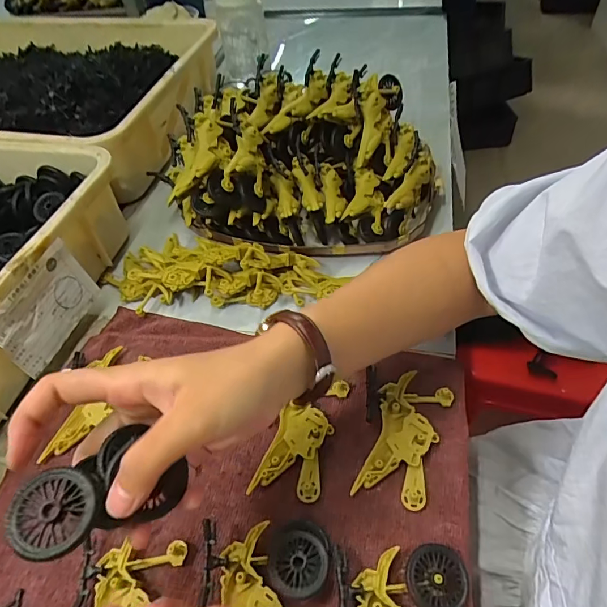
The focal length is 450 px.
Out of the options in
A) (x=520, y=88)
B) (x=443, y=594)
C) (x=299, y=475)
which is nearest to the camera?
(x=443, y=594)

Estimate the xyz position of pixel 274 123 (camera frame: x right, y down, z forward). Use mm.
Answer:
(-31, -196, 491)

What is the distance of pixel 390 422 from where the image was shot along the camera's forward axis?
343 millimetres

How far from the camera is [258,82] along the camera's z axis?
0.50 m

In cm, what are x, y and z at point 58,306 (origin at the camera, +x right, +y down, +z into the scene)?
(-22.0, 0.3, 40.3)

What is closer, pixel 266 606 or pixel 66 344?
pixel 266 606

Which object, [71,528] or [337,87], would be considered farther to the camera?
[337,87]

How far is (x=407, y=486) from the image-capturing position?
0.32 meters

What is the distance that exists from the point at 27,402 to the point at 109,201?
315 mm

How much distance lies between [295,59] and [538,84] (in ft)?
4.35

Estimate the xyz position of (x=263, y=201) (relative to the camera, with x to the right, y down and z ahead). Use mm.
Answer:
(-42, -105, 463)

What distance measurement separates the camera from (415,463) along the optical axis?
0.32m

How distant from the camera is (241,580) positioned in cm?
28.1

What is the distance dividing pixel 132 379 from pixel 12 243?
1.097 feet

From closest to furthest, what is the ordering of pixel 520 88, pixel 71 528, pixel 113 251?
pixel 71 528
pixel 113 251
pixel 520 88

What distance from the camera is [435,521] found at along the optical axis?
0.30m

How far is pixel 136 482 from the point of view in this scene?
0.655 ft

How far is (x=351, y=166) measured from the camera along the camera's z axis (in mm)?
505

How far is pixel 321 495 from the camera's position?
0.32 m

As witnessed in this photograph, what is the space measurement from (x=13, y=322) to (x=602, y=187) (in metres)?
0.42

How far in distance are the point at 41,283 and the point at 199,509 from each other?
23.2 cm

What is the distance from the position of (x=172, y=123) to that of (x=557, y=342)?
20.35 inches

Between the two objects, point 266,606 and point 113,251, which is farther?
point 113,251
